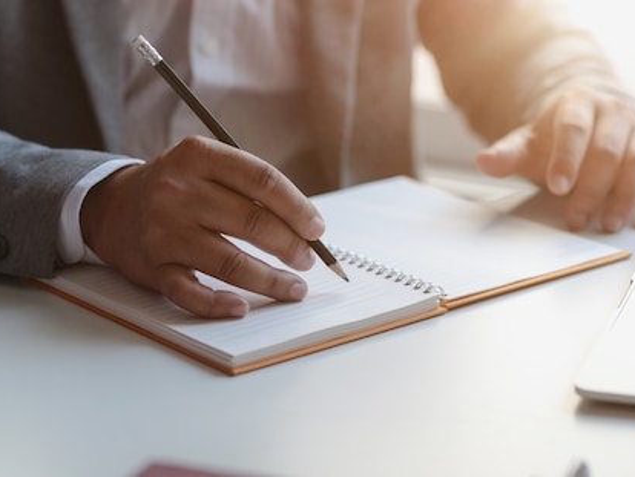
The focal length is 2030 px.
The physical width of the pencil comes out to 0.6 cm.
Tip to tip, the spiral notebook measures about 27.8 cm.
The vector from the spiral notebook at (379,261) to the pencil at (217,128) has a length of 10.3 cm.
